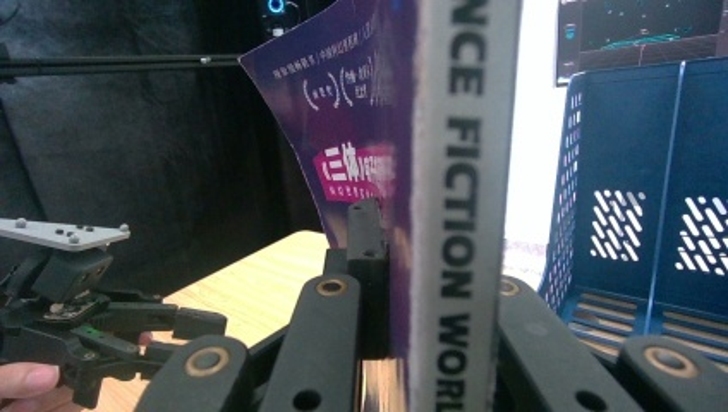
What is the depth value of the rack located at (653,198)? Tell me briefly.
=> It's 40.3 cm away.
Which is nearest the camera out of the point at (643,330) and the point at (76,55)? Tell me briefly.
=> Closer: the point at (643,330)
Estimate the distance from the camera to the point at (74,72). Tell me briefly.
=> It's 102.6 cm away.
